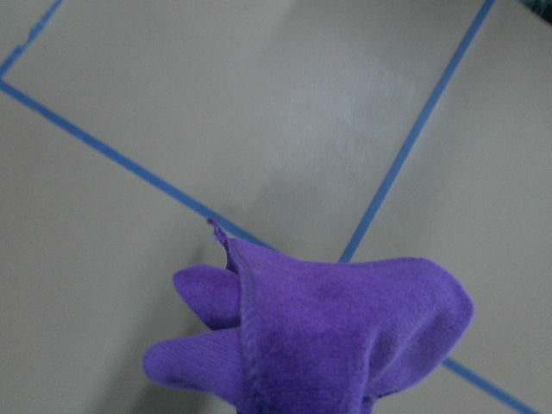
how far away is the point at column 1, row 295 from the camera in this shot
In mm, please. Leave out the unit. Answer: 378
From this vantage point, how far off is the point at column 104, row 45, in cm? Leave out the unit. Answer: 43.6
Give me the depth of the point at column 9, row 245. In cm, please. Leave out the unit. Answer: 38.7
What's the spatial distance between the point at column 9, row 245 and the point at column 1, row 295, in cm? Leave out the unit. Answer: 4.8
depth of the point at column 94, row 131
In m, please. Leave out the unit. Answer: 0.416
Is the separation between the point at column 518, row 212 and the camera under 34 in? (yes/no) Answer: yes
